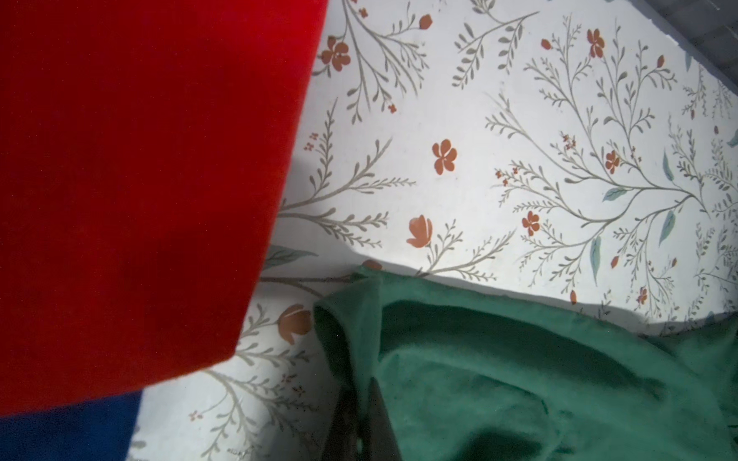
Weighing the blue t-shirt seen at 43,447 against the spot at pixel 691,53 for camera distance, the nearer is the blue t-shirt seen at 43,447.
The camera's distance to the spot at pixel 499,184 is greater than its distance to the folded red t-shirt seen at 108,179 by 0.12 m.
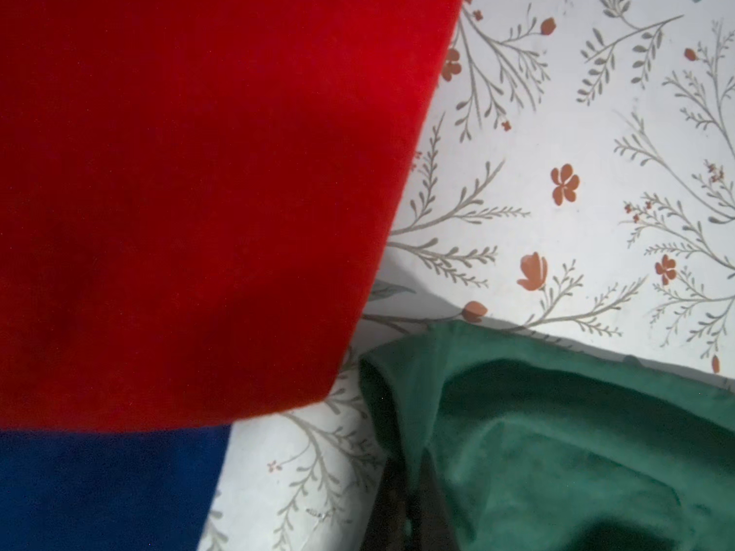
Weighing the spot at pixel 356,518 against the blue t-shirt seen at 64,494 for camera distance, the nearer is the blue t-shirt seen at 64,494.
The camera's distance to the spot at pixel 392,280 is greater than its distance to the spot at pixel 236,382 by 0.05 m.
